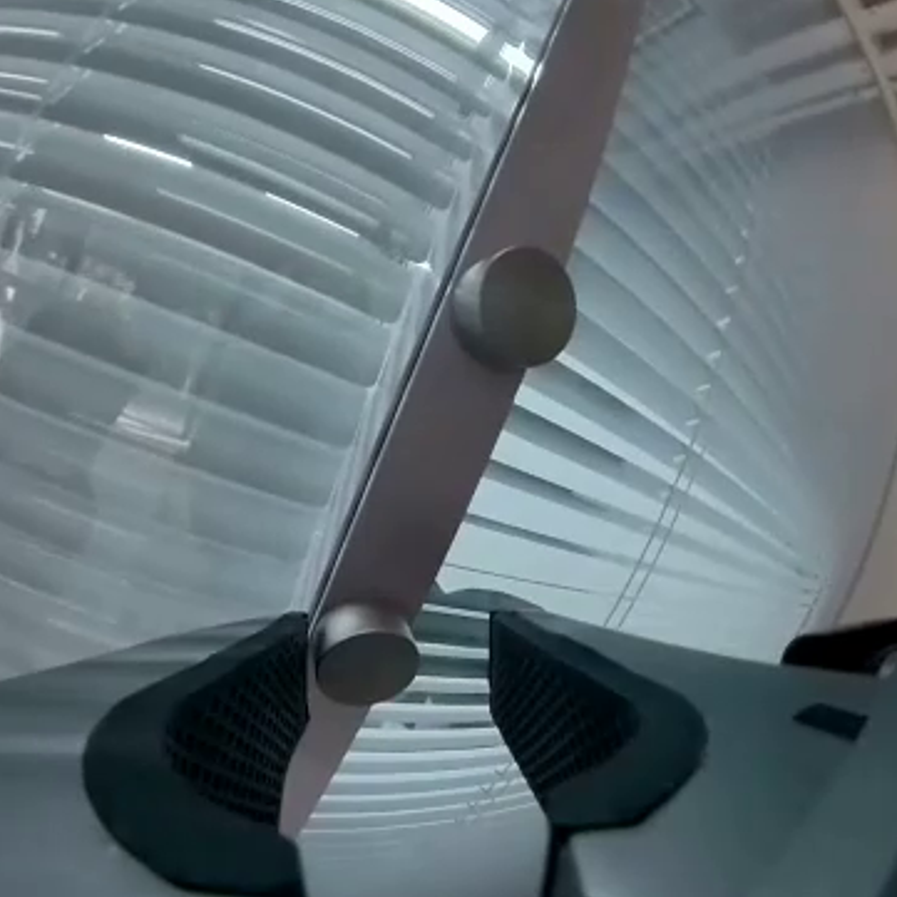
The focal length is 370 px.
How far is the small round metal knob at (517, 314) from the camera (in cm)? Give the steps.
True size ≈ 3.1 cm
Edges: (490, 259), (543, 364)
Apparent size = √((543 - 490)² + (364 - 259)²) = 118 px
Depth = focal length · true size / apparent size = 370 · 3.1 / 118 = 9.7 cm
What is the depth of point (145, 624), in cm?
12.3
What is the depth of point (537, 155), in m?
0.095
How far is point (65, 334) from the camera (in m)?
0.099
